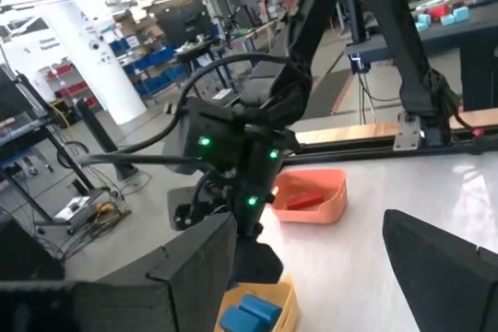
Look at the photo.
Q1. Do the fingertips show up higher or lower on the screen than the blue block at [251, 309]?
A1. higher

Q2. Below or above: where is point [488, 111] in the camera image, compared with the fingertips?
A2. above

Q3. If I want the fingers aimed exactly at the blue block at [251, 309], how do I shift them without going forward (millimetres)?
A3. left by 56 mm, down by 270 mm

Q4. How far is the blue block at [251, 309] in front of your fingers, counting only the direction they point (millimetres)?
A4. 226 mm

